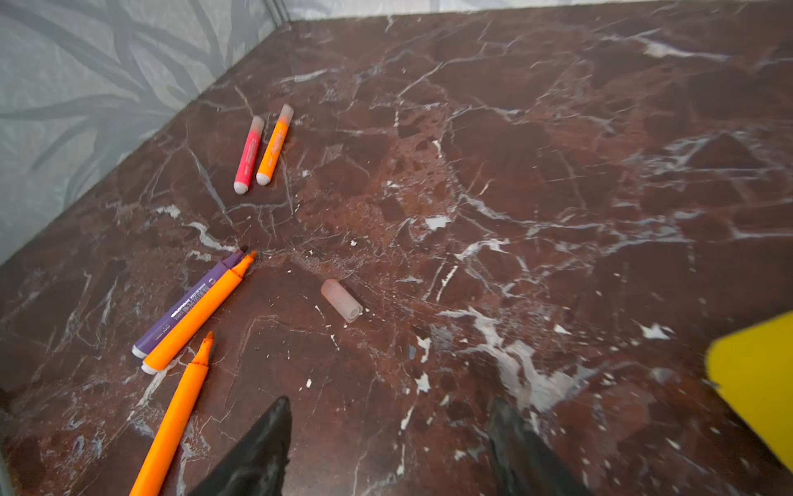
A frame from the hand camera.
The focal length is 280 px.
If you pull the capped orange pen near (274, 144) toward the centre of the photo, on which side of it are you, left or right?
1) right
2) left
1
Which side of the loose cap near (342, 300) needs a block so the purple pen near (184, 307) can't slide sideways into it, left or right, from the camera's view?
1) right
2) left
2
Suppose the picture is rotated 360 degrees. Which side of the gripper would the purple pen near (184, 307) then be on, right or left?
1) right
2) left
2
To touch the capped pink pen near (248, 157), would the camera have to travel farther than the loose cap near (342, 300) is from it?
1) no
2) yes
2
